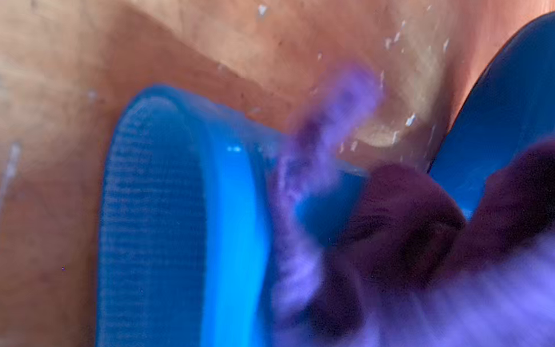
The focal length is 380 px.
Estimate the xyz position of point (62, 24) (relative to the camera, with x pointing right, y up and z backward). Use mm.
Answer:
(-48, 31, -86)

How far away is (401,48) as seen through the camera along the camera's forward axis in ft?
0.580

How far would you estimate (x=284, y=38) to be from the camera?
0.430ft

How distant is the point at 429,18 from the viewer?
18.8 centimetres

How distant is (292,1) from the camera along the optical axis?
0.131m

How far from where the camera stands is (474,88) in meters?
0.239

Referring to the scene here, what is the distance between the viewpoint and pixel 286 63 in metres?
0.133

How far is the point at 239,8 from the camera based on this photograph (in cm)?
11.8

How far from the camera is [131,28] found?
3.81 inches

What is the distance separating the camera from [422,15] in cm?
18.3

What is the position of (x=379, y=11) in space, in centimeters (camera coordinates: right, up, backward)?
(3.9, 5.8, -16.1)
